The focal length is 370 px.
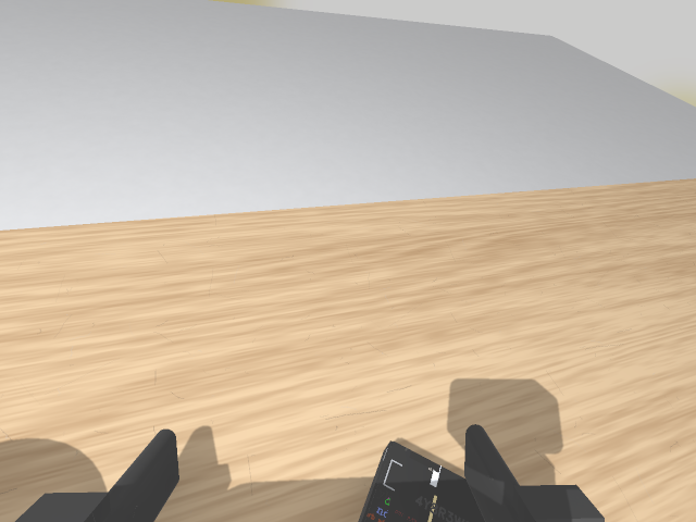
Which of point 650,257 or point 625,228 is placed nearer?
point 650,257

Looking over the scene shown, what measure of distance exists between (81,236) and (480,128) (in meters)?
2.581

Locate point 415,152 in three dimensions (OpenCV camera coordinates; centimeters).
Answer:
(37.6, -59.9, 206.5)

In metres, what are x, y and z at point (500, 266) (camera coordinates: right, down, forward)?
(0.108, 0.004, 0.263)

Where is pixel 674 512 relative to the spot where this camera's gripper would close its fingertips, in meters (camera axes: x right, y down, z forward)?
(0.154, 0.038, 0.023)

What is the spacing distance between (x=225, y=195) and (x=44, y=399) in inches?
58.09

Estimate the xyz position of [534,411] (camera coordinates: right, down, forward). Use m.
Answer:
(0.094, 0.076, 0.188)

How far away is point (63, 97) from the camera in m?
1.888

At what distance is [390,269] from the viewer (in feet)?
0.799

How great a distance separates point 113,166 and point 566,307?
177.8cm

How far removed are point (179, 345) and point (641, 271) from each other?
32.4 centimetres

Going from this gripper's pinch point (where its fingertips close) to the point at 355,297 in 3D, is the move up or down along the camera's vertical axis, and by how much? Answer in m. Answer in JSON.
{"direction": "up", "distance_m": 0.051}

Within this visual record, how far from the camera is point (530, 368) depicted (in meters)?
0.206

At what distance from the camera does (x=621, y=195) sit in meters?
0.367

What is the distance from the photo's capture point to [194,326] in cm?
19.2

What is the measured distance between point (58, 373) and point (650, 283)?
371 millimetres

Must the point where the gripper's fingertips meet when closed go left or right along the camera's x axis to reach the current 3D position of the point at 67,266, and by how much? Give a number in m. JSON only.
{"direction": "left", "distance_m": 0.144}

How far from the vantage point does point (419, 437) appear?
170 mm

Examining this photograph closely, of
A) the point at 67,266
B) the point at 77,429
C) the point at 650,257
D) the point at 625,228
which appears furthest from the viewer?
the point at 625,228

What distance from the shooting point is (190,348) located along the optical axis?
18.3cm

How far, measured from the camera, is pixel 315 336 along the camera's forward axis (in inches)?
7.83

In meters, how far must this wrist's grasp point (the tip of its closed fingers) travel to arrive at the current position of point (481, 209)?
0.238

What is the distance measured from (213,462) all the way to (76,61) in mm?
2855

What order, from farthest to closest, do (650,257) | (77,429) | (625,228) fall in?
(625,228) > (650,257) > (77,429)

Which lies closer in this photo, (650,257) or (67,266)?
(67,266)

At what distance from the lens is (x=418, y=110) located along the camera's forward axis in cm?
248.8

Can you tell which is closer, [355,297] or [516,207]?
[355,297]
